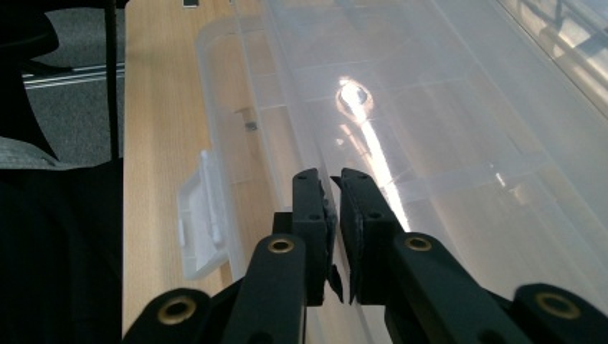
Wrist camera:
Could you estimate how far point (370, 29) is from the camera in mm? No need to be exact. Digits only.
276
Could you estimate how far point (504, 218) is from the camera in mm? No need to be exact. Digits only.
223
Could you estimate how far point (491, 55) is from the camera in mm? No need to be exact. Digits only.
269
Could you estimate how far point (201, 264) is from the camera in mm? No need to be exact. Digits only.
188
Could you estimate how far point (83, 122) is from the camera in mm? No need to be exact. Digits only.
1091
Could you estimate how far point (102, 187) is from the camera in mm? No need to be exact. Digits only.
358
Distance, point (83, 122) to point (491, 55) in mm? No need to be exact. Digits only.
1249
